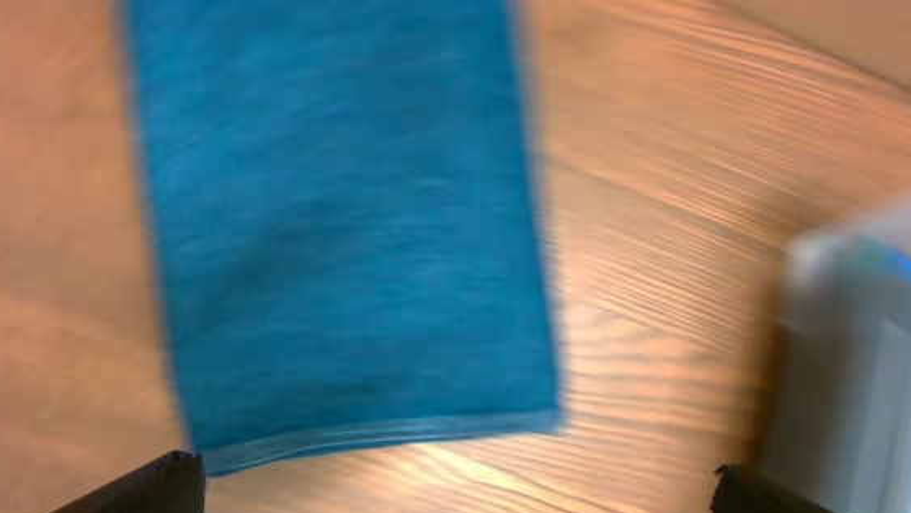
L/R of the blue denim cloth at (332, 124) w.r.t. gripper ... left
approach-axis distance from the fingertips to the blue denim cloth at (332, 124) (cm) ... 23.5
